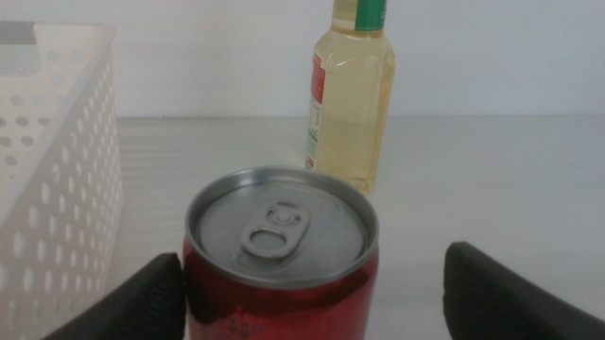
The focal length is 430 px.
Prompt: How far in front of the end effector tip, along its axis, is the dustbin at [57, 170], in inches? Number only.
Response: 2.6

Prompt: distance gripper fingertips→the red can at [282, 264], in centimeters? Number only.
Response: 1.8

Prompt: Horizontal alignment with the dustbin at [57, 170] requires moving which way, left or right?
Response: left

